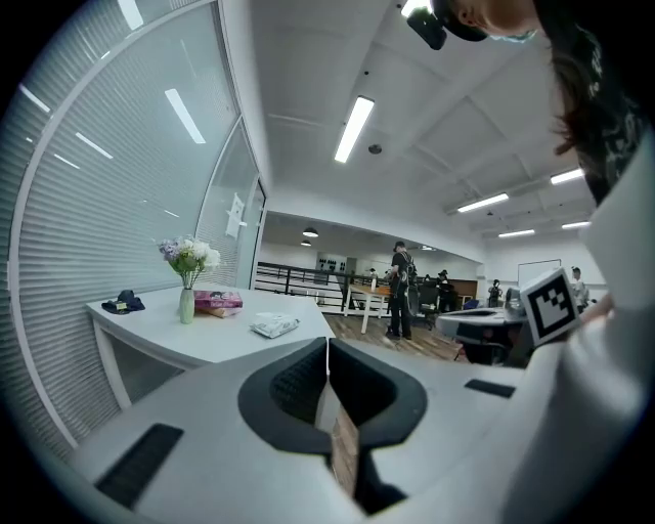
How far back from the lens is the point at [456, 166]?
8.4 ft.
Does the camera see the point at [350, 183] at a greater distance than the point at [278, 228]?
No.
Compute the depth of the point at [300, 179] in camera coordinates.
10.7 ft.
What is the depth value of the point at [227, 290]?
3.4 ft.
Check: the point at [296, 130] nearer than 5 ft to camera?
No.
